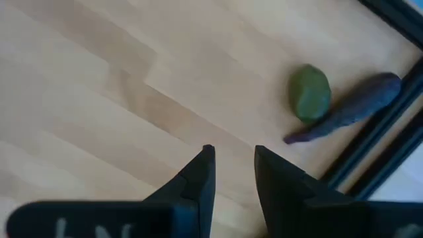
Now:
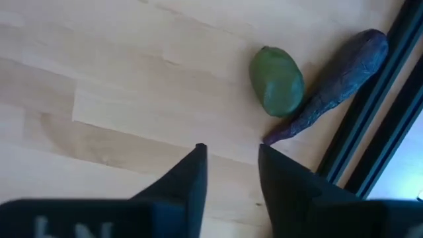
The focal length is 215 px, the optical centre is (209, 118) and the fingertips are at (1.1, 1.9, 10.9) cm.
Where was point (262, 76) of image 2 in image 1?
[301, 85]
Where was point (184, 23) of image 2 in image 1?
[251, 32]
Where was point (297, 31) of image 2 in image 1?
[334, 60]
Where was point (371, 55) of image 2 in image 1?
[386, 92]
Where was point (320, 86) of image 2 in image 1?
[343, 105]
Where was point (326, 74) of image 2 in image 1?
[348, 98]
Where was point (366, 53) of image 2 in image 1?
[383, 90]
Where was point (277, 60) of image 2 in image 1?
[316, 76]
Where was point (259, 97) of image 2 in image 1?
[291, 102]
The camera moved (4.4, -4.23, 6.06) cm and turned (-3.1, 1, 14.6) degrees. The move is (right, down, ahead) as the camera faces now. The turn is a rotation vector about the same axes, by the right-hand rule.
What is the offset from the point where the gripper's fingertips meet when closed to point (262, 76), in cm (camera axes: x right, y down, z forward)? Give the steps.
In image 1: (301, 85)
Lens distortion: small
Corrected for the turn = (301, 85) rotated by (3.1, -1, -14.6) degrees = (285, 51)
Disparity in y = 51 − 76 = -25 px
Pixels from centre = 51 − 118 = -67 px
Depth = (focal length × move down − pixels from centre × move ahead) / disparity = (215 × (-4.23) − (-67) × 6.06) / (-25) = (-909.45 − (-406.02)) / (-25) = -503.43 / (-25) = 20.1 cm
Right of the camera = (x − centre x) × depth / focal length = (262 − 209) × 20.1 / 215 = 5.0 cm
Down from the camera = (y − centre y) × depth / focal length = (76 − 118) × 20.1 / 215 = -3.9 cm
From the fingertips = (right, down, depth) − fingertips = (5.0, -3.9, 20.1) − (1.1, 1.9, 10.9) = (3.9, -5.8, 9.2) cm
Is that point where the fingertips would close? no
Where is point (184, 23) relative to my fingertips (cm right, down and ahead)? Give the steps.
In image 1: (251, 32)
Lens distortion: small
Corrected for the turn = (251, 32) rotated by (3.1, -1, -14.6) degrees = (223, 11)
Disparity in x = 223 − 184 = 39 px
Pixels from centre = 223 − 209 = 14 px
Depth = (focal length × move right − pixels from centre × move ahead) / disparity = (215 × 4.4 − 14 × 6.06) / 39 = (946 − 84.84) / 39 = 861.16 / 39 = 22.1 cm
Right of the camera = (x − centre x) × depth / focal length = (184 − 209) × 22.1 / 215 = -2.6 cm
Down from the camera = (y − centre y) × depth / focal length = (23 − 118) × 22.1 / 215 = -9.8 cm
From the fingertips = (right, down, depth) − fingertips = (-2.6, -9.8, 22.1) − (1.1, 1.9, 10.9) = (-3.7, -11.7, 11.2) cm
Is that point where the fingertips would close? no
